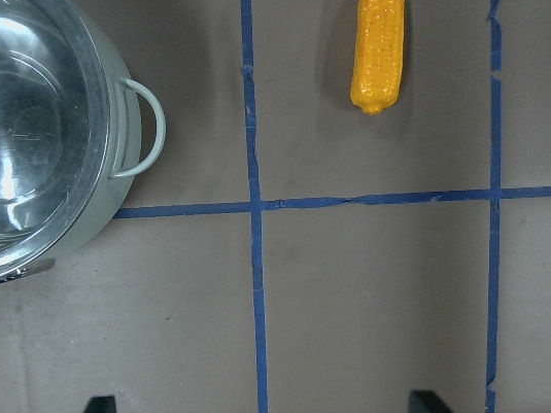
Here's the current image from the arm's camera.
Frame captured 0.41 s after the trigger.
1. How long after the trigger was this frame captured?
It was captured 0.41 s after the trigger.
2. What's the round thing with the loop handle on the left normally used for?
It looks like a cooking pot, normally used for cooking food.
3. In the wrist view, how should the gripper be shifted to sit in line with the corn seen at column 378, row 46 (cm)?
Right: 12.2 cm, up: 19.5 cm
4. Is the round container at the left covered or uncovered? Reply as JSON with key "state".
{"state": "covered"}
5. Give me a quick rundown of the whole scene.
A greyish surface is marked into a grid with blue tape. A pale pot with a clear lid sits at the left edge, and a yellow corn-like object lies near the top. The tips of the gripper just show at the bottom edge.
6. Depth reading at the corn seen at column 378, row 46 (cm)?
41.6 cm
